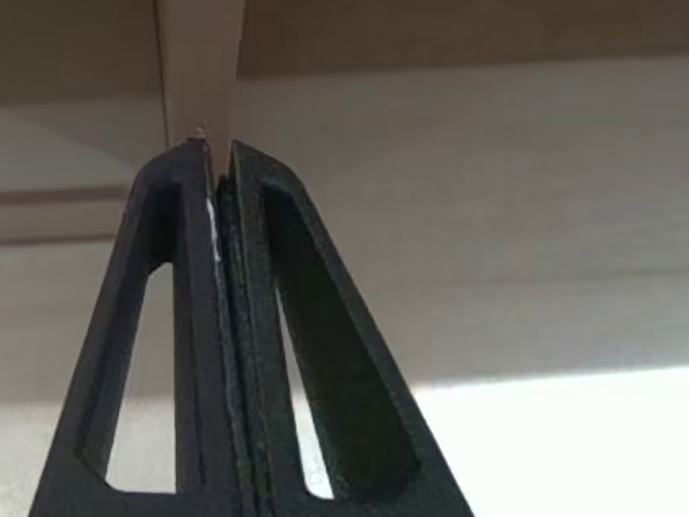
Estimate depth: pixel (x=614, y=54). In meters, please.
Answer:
Somewhere near 0.920 m.
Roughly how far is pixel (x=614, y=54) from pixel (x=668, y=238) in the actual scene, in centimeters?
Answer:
I get 16.7 cm.
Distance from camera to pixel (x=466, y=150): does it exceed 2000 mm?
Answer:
no
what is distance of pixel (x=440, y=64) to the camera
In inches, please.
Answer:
About 35.1 in.
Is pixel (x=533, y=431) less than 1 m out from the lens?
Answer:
yes
